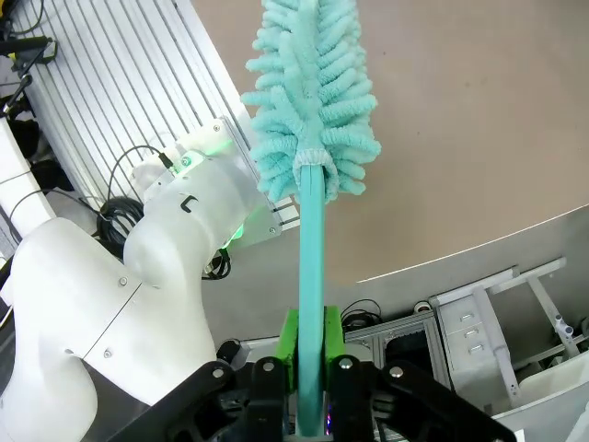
**Question:** Of the two, point <283, 29> and point <331, 275>, which is closest to the camera?
**Answer:** Point <283, 29>

**Question:** For this photo, is point <244, 158> or point <119, 375> closer to the camera?
**Answer:** Point <119, 375>

**Question:** How far is point <559, 253> from me, looking through this camera?
**Answer:** 133.6 cm

**Question:** How far does point <167, 157> lie from the point of view of this shot?
**Answer:** 52.6 cm

**Question:** What's the depth of point <120, 319> in this frame?
**Answer:** 27.2 cm

